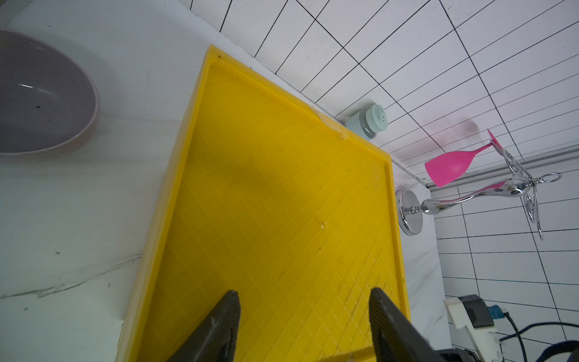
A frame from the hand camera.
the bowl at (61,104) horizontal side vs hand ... left
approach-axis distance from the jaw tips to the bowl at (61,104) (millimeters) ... 177
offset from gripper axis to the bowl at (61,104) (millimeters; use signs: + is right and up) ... [-267, 57]
